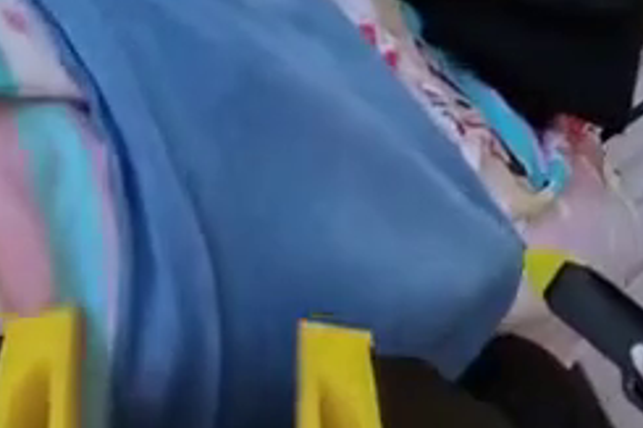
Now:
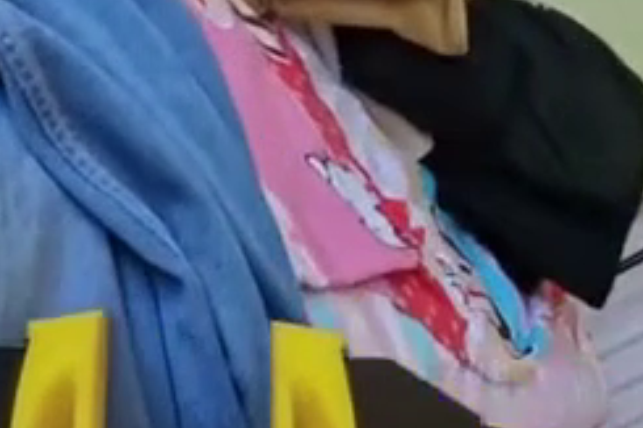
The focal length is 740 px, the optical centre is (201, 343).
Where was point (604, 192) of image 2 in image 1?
[605, 3]
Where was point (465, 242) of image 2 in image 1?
[461, 77]
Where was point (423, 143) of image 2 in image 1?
out of view
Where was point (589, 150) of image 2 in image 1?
out of view
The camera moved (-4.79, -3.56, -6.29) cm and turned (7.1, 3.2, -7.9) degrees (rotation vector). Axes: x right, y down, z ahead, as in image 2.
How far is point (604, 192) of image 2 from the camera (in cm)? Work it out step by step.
Same point in image 1: (605, 3)
Lens distortion: too large to triangulate
Estimated depth ≈ 81.1 cm
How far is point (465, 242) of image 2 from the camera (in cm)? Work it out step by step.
Same point in image 1: (461, 77)
Lens distortion: too large to triangulate
Estimated depth ≈ 91.1 cm
